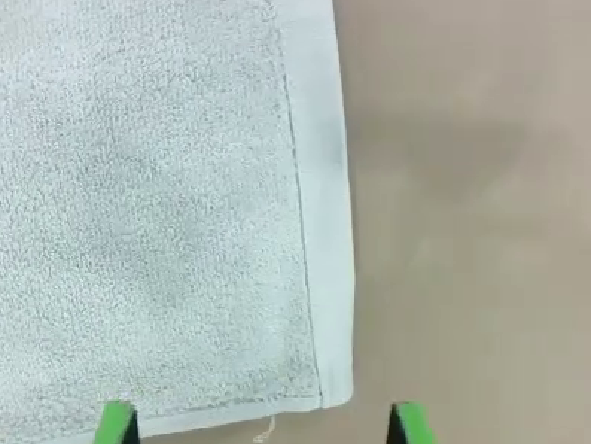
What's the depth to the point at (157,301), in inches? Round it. 7 inches
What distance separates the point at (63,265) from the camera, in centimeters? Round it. 16 centimeters
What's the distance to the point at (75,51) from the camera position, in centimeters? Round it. 15 centimeters
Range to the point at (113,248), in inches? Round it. 7 inches
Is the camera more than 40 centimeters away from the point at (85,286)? No
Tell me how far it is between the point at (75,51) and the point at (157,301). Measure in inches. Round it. 3 inches
